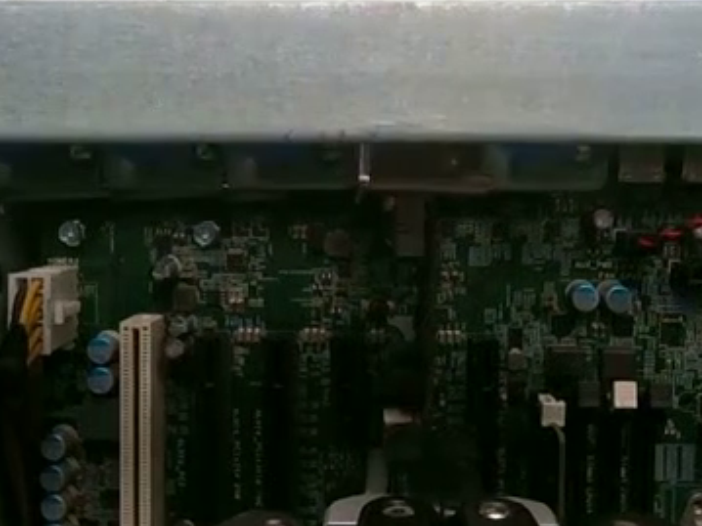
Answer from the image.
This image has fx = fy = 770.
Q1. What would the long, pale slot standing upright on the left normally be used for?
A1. It is normally used for plugging an expansion card into the computer.

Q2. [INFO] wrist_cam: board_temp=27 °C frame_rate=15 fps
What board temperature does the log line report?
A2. 27 °C

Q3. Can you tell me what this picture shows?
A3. It shows the inside of a computer, with a dark circuit board below a wide metal bar.

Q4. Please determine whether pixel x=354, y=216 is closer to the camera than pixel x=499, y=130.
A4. no

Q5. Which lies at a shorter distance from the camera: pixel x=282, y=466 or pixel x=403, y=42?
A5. pixel x=403, y=42

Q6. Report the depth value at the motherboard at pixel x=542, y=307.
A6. 23.3cm

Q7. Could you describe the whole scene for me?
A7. A broad grey metal bar runs across the top, above a dimly lit green circuit board covered in small components. On the left are a white plug with yellow and black wires, several blue-topped capacitors and a pale upright slot. Parts of what looks like a gripper poke in at the bottom edge.

